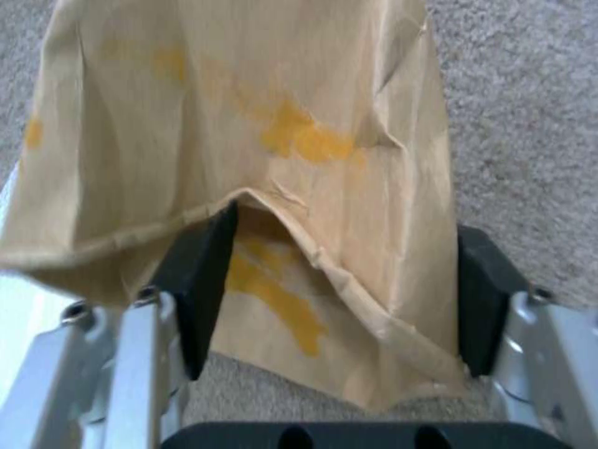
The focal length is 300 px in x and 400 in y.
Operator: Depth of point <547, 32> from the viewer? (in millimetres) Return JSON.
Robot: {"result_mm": 149}
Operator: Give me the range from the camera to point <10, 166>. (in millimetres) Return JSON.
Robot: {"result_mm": 197}
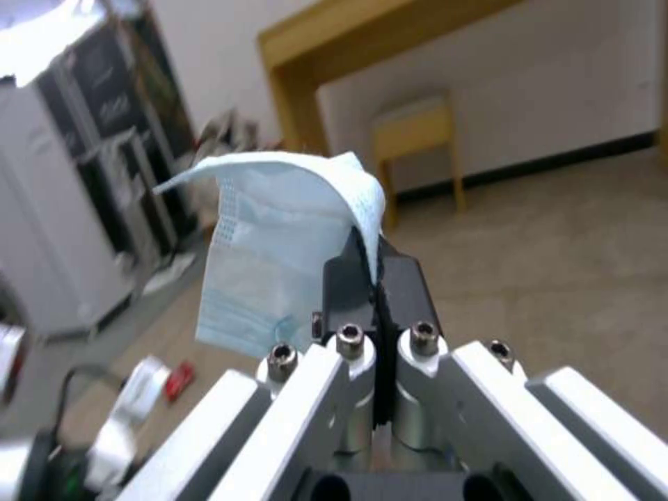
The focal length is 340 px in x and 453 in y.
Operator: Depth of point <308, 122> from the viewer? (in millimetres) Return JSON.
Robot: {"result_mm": 1510}
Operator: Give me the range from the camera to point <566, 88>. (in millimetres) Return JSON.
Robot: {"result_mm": 1408}
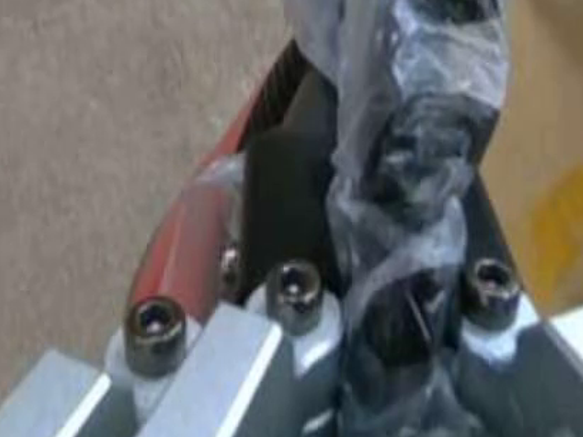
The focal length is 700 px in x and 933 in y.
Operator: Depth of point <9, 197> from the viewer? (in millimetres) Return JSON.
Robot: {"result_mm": 479}
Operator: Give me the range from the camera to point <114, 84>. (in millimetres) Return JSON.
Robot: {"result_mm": 530}
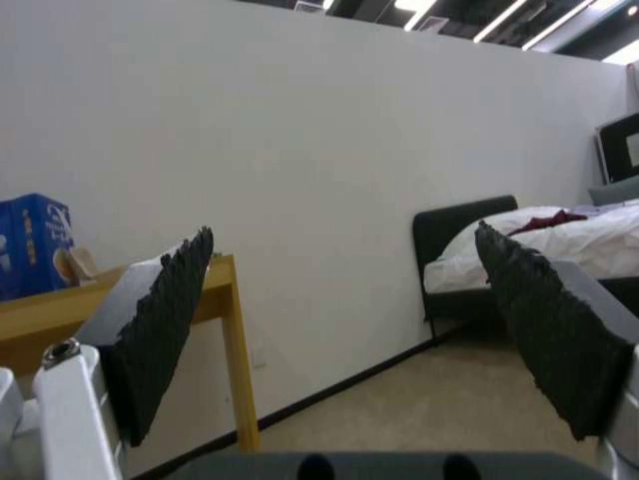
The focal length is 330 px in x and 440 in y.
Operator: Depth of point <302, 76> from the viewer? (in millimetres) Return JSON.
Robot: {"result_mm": 2320}
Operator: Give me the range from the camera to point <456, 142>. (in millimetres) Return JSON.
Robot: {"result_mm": 2919}
